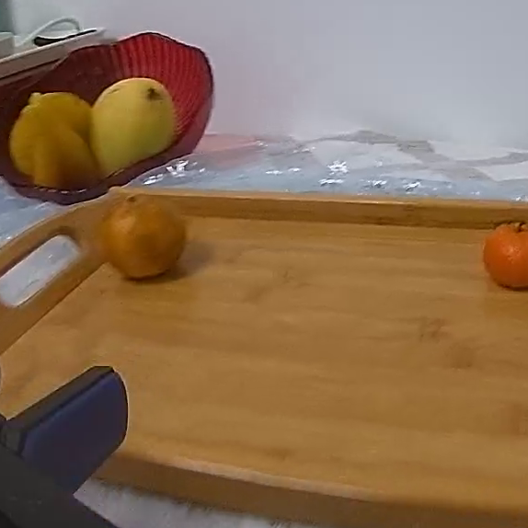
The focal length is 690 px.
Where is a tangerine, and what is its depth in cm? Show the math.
Position in the image: (520, 254)
Edges: (519, 222), (519, 291)
Size in pixels = 291 - 222 = 69 px
Physical size ~ 3.6 cm
Depth = focal length * physical size / size in pixels = 690 * 3.6 / 69 = 36.0 cm
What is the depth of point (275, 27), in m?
0.74
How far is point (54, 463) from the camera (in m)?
0.10
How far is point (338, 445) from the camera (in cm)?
25.8
